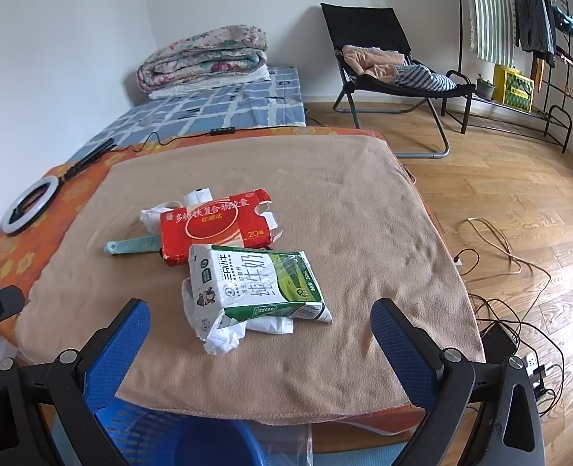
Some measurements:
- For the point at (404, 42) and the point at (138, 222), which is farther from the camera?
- It's the point at (404, 42).
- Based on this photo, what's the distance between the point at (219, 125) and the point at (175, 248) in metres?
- It's about 0.582 m.
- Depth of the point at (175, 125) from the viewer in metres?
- Roughly 0.814 m.
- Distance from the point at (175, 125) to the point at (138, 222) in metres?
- 0.579 m or so.
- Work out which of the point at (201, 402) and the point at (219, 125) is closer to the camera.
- That would be the point at (201, 402).
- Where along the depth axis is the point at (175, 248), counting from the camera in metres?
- Looks like 0.286 m.
